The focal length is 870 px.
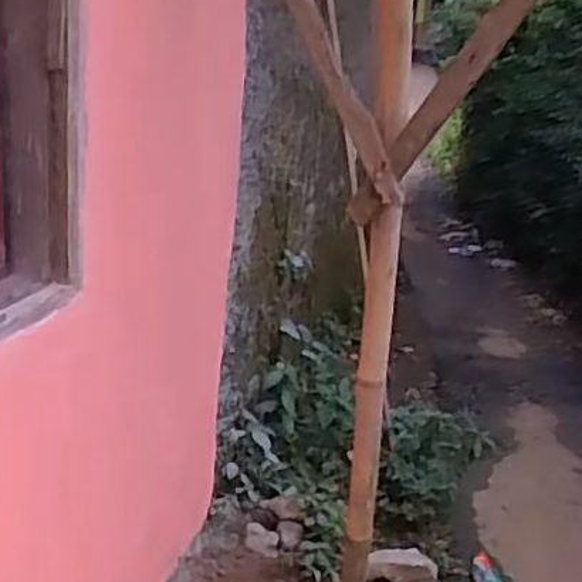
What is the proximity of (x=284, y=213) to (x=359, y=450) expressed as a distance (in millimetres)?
1084

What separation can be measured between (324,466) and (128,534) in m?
1.042

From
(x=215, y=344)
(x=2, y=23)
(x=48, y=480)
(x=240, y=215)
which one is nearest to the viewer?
(x=2, y=23)

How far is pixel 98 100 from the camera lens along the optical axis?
163.7 centimetres

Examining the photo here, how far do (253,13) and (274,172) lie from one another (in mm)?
524

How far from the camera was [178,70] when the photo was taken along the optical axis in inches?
66.86

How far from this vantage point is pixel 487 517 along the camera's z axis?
2.638 m

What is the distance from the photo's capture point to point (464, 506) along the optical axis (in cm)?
275.1

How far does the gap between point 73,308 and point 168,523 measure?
80.4 cm

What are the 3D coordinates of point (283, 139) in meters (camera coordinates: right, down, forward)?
(-0.025, -0.441, 2.597)

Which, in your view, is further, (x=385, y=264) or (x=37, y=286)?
(x=385, y=264)

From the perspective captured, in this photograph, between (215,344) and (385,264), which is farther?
(215,344)

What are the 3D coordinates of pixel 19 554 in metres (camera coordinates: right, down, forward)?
(-0.448, 0.433, 1.374)

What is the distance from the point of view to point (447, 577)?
2.296m

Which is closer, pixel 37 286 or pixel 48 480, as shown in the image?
pixel 37 286

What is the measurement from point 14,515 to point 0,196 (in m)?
0.513

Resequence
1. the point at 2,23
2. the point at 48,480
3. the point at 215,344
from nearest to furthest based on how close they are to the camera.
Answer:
the point at 2,23 → the point at 48,480 → the point at 215,344

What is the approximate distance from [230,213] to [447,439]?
3.281 ft

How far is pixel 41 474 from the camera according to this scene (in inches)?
56.11

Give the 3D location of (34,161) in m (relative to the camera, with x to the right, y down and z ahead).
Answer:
(-0.380, -0.192, 1.281)

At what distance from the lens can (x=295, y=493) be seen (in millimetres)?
2485

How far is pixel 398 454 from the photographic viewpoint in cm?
264.7

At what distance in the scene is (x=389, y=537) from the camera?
8.267 ft
